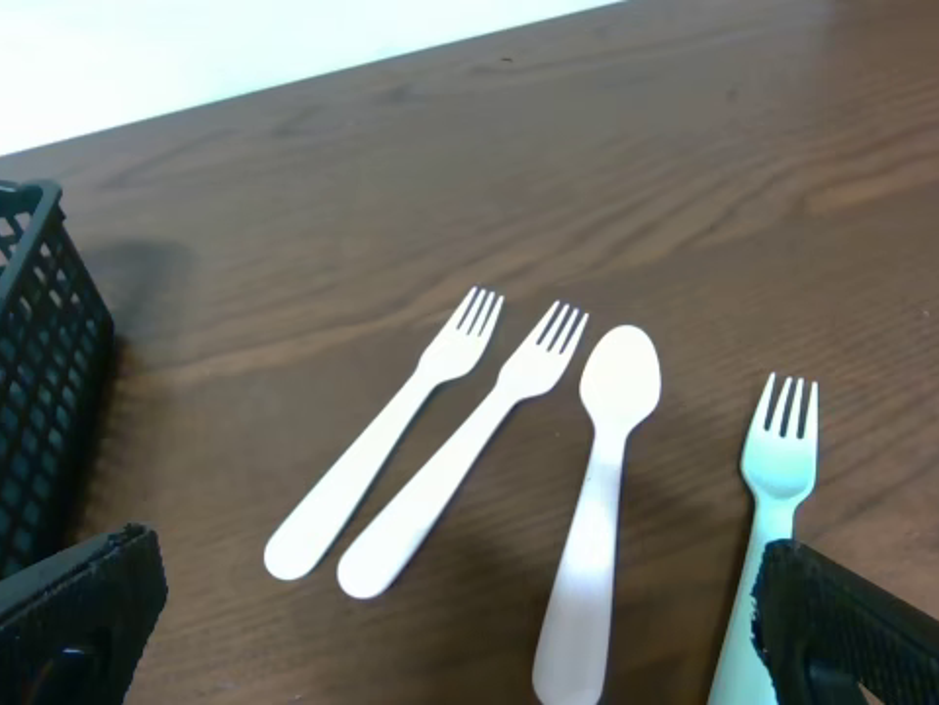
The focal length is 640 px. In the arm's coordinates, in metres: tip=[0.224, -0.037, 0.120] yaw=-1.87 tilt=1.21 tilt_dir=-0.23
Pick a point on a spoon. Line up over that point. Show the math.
Spoon: pixel (603, 498)
Going straight down, the gripper lands: below the picture
Offset right in the picture ≈ 0.033 m
Offset up in the picture ≈ 0.089 m
Picture right, in the arm's axes = (cos(yaw), sin(yaw)) = (cos(-1.87), sin(-1.87)) = (-0.295, -0.956)
Picture up, in the arm's axes = (-sin(yaw), cos(yaw)) = (0.956, -0.295)
Move = offset right × picture right + offset up × picture up = 0.033 × (-0.295, -0.956) + 0.089 × (0.956, -0.295) = (0.075, -0.058) m
Goal = tip + move = (0.224, -0.037) + (0.075, -0.058) = (0.299, -0.095) m
Distance to move = √(0.075² + (-0.058)²) = 0.095 m
Lined up to begin with (within 0.02 m)? 0.095 ≥ 0.02, so no
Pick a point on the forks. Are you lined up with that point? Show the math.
Forks: pixel (392, 441)
Going straight down, the gripper lands: below the picture
Offset right in the picture ≈ -0.051 m
Offset up in the picture ≈ 0.122 m
Picture right, in the arm's axes = (cos(yaw), sin(yaw)) = (cos(-1.87), sin(-1.87)) = (-0.295, -0.956)
Picture up, in the arm's axes = (-sin(yaw), cos(yaw)) = (0.956, -0.295)
Move = offset right × picture right + offset up × picture up = -0.051 × (-0.295, -0.956) + 0.122 × (0.956, -0.295) = (0.132, 0.013) m
Goal = tip + move = (0.224, -0.037) + (0.132, 0.013) = (0.356, -0.024) m
Distance to move = √(0.132² + 0.013²) = 0.133 m
Lined up (within 0.02 m)? 0.133 ≥ 0.02, so no
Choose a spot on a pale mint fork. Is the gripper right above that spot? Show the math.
Pale mint fork: pixel (773, 512)
Going straight down, the gripper lands: below the picture
Offset right in the picture ≈ 0.092 m
Offset up in the picture ≈ 0.078 m
Picture right, in the arm's axes = (cos(yaw), sin(yaw)) = (cos(-1.87), sin(-1.87)) = (-0.295, -0.956)
Picture up, in the arm's axes = (-sin(yaw), cos(yaw)) = (0.956, -0.295)
Move = offset right × picture right + offset up × picture up = 0.092 × (-0.295, -0.956) + 0.078 × (0.956, -0.295) = (0.047, -0.111) m
Goal = tip + move = (0.224, -0.037) + (0.047, -0.111) = (0.271, -0.148) m
Distance to move = √(0.047² + (-0.111)²) = 0.121 m
Lined up (within 0.02 m)? 0.121 ≥ 0.02, so no
